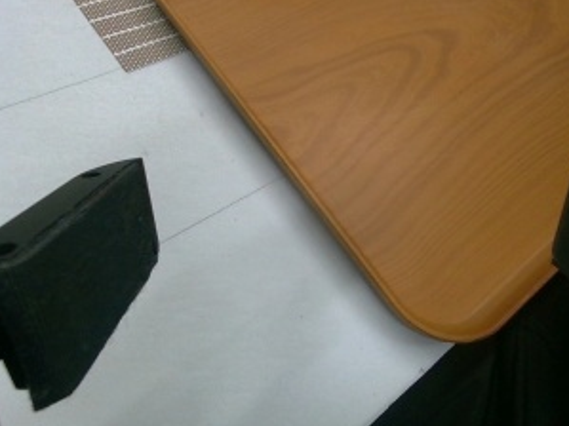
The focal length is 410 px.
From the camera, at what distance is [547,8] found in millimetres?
279

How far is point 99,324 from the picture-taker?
0.08 meters

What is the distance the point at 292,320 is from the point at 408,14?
0.20 m

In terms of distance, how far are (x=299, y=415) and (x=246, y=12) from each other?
20.8cm

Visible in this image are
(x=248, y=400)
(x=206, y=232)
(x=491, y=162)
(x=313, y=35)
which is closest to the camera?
(x=248, y=400)

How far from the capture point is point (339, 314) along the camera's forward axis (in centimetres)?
17.2

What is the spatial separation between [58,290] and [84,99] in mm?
162

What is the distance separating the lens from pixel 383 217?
7.54 inches

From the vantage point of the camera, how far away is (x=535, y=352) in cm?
17.0

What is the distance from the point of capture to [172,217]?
0.597ft

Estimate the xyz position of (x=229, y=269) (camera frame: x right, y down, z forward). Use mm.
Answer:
(-22, 23, 175)

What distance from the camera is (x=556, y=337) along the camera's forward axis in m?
0.17

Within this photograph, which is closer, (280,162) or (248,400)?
(248,400)

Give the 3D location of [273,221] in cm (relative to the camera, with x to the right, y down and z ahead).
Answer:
(-0.5, 0.4, 18.7)

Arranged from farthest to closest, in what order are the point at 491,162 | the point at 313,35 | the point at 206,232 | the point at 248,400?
the point at 313,35 > the point at 491,162 > the point at 206,232 > the point at 248,400

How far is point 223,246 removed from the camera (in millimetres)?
179

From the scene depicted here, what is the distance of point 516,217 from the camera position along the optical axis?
0.657ft

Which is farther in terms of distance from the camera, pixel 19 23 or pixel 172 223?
pixel 19 23

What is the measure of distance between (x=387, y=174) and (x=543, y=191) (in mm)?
89

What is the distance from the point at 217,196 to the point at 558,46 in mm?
252

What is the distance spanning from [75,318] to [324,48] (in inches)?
8.03

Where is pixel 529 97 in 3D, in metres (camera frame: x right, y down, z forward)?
(0.151, -0.071, 0.238)
